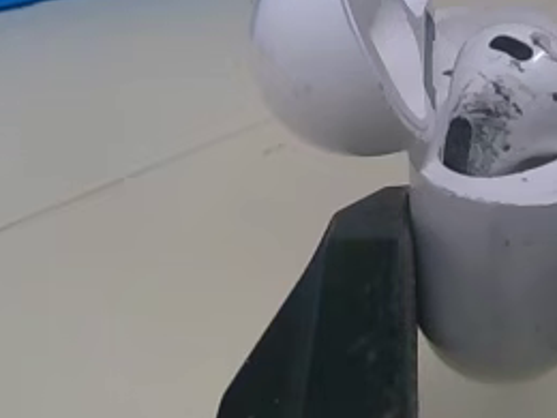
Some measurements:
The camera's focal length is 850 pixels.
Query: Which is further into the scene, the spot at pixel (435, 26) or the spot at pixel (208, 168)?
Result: the spot at pixel (208, 168)
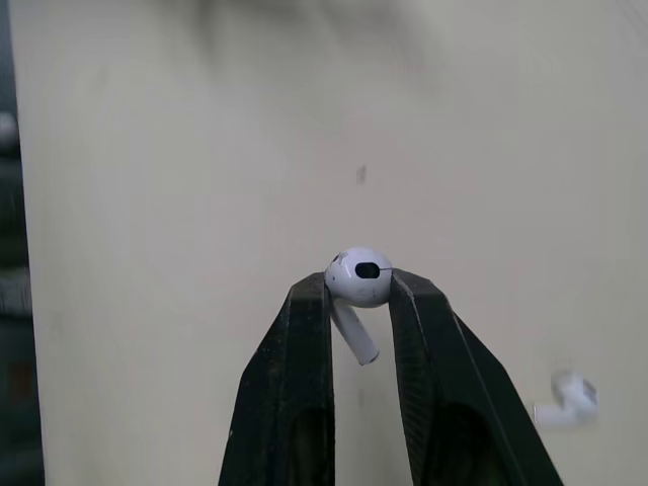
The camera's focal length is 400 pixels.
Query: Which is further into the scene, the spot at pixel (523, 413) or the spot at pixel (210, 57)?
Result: the spot at pixel (210, 57)
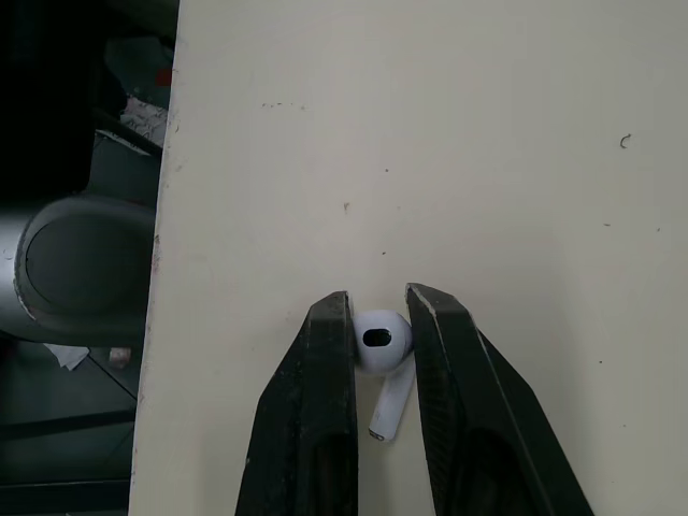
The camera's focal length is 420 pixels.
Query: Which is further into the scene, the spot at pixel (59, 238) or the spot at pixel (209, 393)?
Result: the spot at pixel (59, 238)
